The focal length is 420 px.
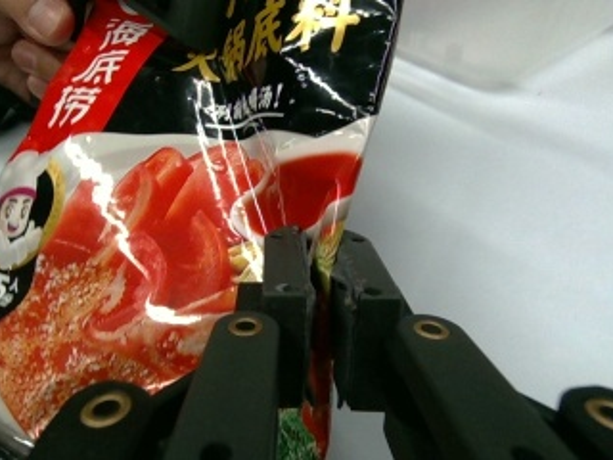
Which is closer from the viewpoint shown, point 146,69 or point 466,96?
point 146,69

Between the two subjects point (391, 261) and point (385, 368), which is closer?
point (385, 368)

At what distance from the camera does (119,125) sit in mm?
135

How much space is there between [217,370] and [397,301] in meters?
0.032

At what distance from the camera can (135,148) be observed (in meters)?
0.130

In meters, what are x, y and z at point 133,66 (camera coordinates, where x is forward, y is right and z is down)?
(0.147, -0.063, -0.060)

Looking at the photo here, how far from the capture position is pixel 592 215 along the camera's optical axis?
16.7 cm

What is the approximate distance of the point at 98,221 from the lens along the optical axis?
0.119 m

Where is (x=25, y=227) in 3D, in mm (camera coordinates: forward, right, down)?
(127, -91, -1)

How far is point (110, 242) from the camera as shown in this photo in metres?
0.115

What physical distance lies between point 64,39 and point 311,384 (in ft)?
0.570

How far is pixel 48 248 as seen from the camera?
4.67 inches

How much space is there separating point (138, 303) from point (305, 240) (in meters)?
0.045

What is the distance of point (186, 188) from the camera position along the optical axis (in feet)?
0.396

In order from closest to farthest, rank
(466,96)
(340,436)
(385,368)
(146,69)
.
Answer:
(385,368)
(340,436)
(146,69)
(466,96)

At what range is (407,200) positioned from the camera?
181 mm

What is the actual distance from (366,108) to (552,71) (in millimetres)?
198

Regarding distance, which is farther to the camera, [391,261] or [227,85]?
[391,261]

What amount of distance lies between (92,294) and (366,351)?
73 mm

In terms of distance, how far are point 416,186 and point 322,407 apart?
0.403 feet

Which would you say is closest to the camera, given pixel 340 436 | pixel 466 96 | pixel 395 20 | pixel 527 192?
pixel 395 20

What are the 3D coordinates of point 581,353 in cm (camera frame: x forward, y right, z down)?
(13.2, 8.2, 3.7)

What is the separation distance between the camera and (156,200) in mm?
120
